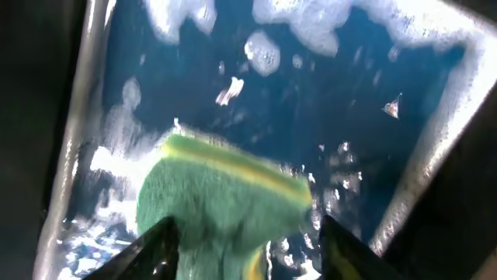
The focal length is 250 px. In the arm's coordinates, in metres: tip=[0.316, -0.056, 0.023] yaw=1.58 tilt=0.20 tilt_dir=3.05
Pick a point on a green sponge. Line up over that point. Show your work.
Green sponge: pixel (218, 197)
Spot straight below the gripper: (246, 219)
Error right in the image: about -0.011 m
Error up in the image: about 0.009 m
Image right, in the arm's axes = (cos(yaw), sin(yaw)) = (cos(1.58), sin(1.58)) = (-0.009, 1.000)
Image up, in the arm's axes = (-sin(yaw), cos(yaw)) = (-1.000, -0.009)
Move = error right * image right + error up * image up = -0.011 * (-0.009, 1.000) + 0.009 * (-1.000, -0.009) = (-0.009, -0.011) m
Target = tip + move = (0.316, -0.056) + (-0.009, -0.011) = (0.307, -0.067) m
Distance to move = sqrt((-0.009)^2 + (-0.011)^2) = 0.014 m
Lined up before the move (within 0.02 m)? 0.014 < 0.02, so yes
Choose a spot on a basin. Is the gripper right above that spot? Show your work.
Basin: pixel (74, 148)
Spot straight below the gripper: (246, 219)
Error right in the image: about -0.081 m
Error up in the image: about 0.023 m
Image right, in the arm's axes = (cos(yaw), sin(yaw)) = (cos(1.58), sin(1.58)) = (-0.009, 1.000)
Image up, in the arm's axes = (-sin(yaw), cos(yaw)) = (-1.000, -0.009)
Move = error right * image right + error up * image up = -0.081 * (-0.009, 1.000) + 0.023 * (-1.000, -0.009) = (-0.022, -0.081) m
Target = tip + move = (0.316, -0.056) + (-0.022, -0.081) = (0.294, -0.137) m
Distance to move = sqrt((-0.022)^2 + (-0.081)^2) = 0.084 m
Lined up (within 0.02 m)? 0.084 >= 0.02, so no
